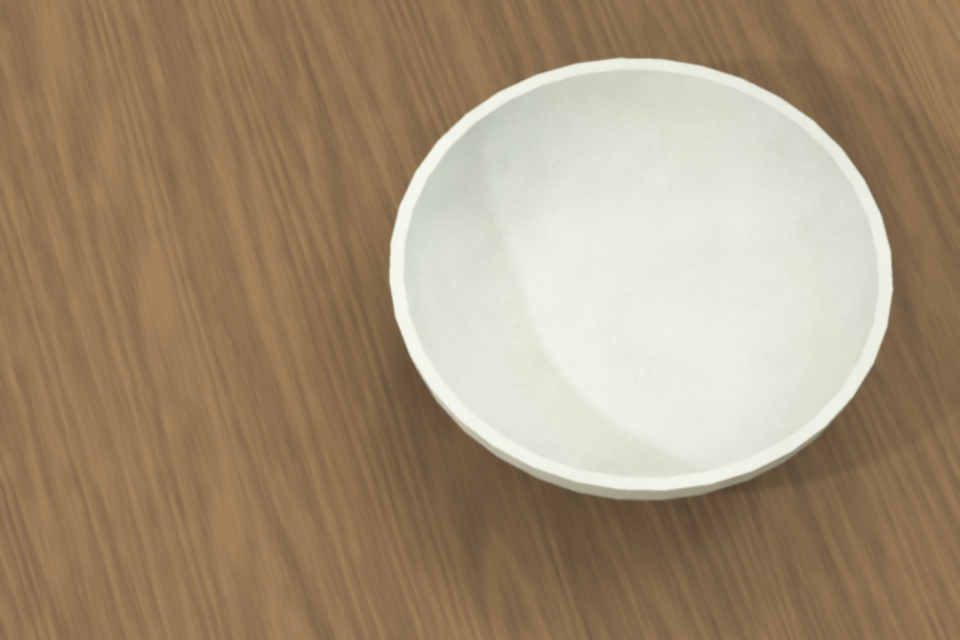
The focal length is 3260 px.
the bowl located at 640,278 distance from lens (centimetres): 77.2
pixel 925,282–the bowl located at 640,278 distance (centimetres): 6.8
distance camera to pixel 540,309 (centimetres): 76.8
